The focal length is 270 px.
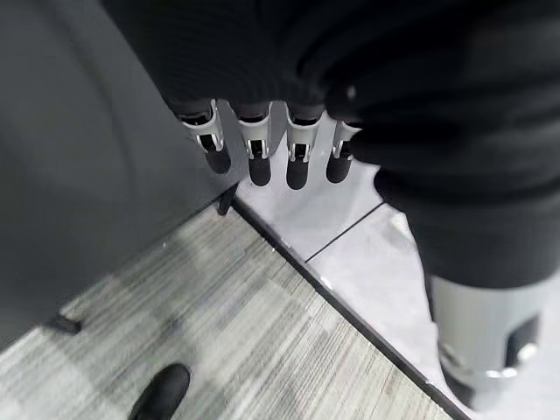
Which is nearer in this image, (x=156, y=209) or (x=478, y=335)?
(x=478, y=335)

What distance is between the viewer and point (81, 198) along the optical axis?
7.50 inches

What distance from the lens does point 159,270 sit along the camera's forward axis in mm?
616

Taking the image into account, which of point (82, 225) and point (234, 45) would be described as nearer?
point (234, 45)

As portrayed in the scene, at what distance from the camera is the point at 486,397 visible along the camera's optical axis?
103 millimetres

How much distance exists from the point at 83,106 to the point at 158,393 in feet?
1.710

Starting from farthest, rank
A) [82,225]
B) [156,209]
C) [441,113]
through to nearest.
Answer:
1. [156,209]
2. [82,225]
3. [441,113]

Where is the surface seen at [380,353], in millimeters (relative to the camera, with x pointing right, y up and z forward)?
(245, -335, 718)

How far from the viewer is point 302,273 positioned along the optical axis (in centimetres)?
73.3

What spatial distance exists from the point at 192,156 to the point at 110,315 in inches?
18.07

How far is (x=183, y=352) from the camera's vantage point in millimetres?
566

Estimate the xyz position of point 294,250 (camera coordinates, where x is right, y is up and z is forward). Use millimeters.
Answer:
(21, -65, 701)

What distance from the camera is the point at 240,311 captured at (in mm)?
638

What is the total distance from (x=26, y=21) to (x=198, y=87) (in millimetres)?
86

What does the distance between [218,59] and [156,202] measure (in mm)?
229

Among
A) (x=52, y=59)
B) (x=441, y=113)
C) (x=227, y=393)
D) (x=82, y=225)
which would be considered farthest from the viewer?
(x=227, y=393)

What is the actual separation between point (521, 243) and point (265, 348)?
0.630 meters

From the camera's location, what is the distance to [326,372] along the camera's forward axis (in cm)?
65.0

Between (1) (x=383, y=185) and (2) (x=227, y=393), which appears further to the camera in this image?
(2) (x=227, y=393)

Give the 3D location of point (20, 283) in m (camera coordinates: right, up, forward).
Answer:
(-0.195, -0.042, 0.201)

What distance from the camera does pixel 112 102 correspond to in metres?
0.158

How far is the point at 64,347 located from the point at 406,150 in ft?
2.180

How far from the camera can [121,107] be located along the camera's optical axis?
6.44 inches
